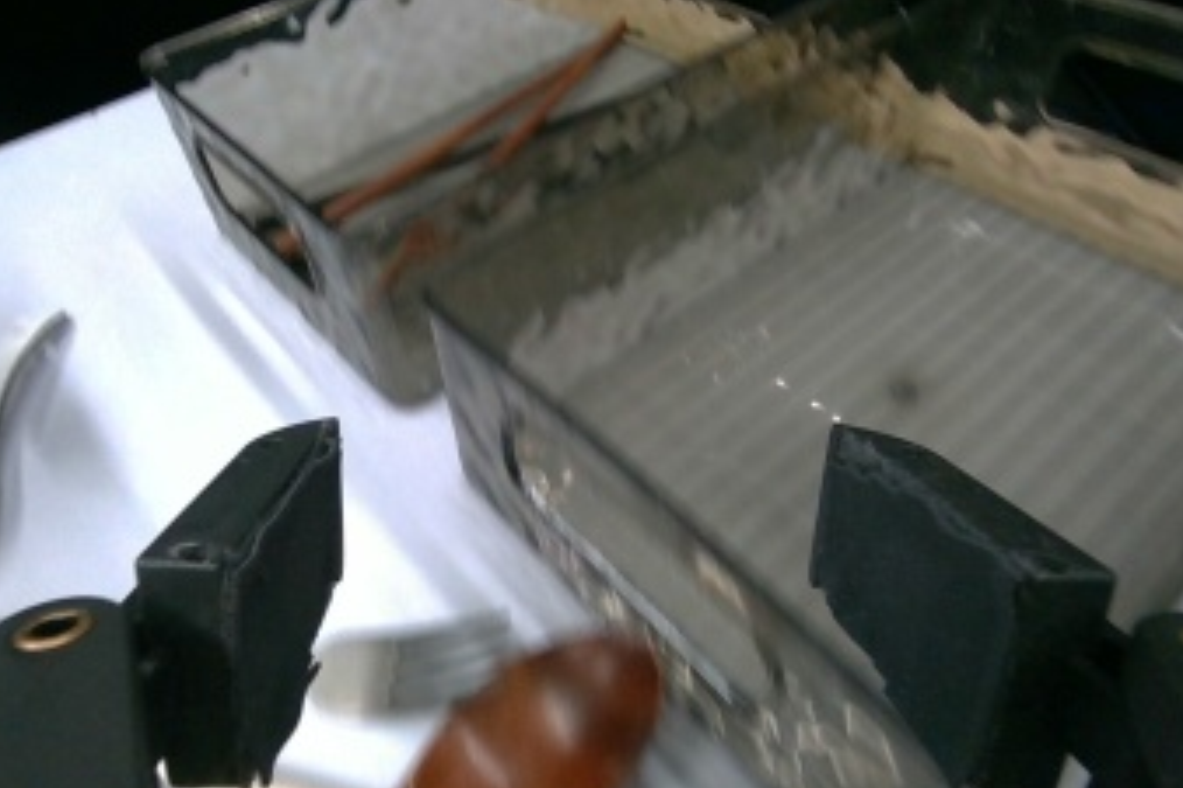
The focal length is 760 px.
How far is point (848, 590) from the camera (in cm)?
9.4
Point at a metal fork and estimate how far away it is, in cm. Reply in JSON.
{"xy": [407, 667], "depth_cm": 20.1}
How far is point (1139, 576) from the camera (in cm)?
20.1
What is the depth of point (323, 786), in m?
0.186
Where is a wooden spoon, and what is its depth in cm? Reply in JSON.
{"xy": [533, 754], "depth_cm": 17.3}
